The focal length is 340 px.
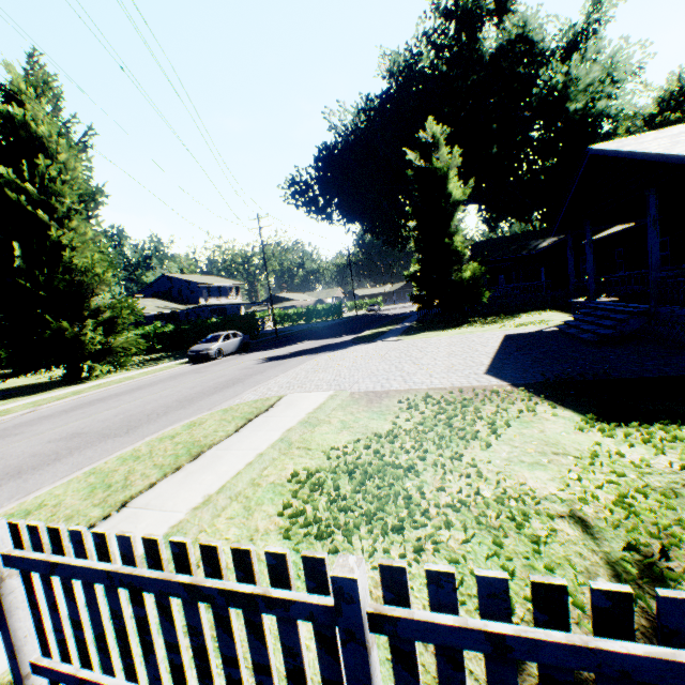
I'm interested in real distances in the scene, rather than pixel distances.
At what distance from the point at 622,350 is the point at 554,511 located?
8.46 metres

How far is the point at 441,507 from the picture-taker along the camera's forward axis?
13.3 ft

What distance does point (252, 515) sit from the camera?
167 inches

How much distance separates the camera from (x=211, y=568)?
176 centimetres

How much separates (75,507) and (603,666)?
6.01m

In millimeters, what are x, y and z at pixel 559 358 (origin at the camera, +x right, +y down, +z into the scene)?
(6348, 455, 10031)

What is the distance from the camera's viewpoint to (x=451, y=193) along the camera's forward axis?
23750mm

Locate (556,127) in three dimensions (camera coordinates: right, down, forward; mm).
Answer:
(25035, -25160, 40156)

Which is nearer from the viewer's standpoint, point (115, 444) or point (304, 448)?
point (304, 448)

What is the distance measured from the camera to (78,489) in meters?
5.38

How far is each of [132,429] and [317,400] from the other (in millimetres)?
4722

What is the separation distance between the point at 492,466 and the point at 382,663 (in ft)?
9.23

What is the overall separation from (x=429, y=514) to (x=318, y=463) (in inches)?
77.6

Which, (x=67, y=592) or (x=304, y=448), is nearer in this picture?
(x=67, y=592)

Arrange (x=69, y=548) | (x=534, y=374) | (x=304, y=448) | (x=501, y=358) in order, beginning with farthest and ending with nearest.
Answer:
1. (x=501, y=358)
2. (x=534, y=374)
3. (x=304, y=448)
4. (x=69, y=548)

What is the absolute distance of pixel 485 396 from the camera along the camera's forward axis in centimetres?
748

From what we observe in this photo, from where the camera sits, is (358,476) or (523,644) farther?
(358,476)

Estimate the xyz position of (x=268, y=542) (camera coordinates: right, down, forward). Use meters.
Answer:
(-0.81, 2.16, 3.71)

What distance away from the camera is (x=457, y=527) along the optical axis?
362 cm

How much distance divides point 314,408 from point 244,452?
232cm

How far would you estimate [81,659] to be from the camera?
7.33 ft

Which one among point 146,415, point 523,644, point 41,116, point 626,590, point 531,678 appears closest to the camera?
point 626,590

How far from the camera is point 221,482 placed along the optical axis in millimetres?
4992
